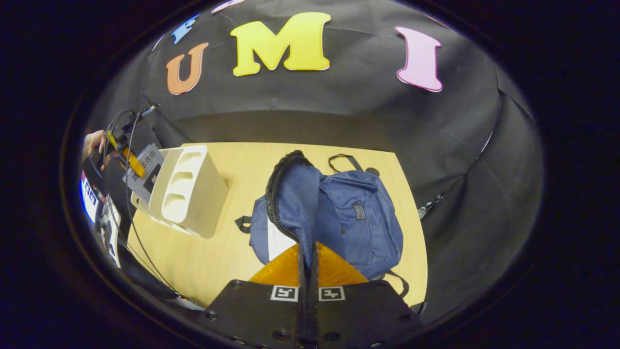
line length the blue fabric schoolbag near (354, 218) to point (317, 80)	52.4 cm.
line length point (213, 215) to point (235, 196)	11.8 cm.
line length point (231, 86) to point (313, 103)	36.3 cm.
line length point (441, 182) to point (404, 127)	46.7 cm.
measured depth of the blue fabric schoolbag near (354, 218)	39.5 cm.
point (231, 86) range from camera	47.3 cm.
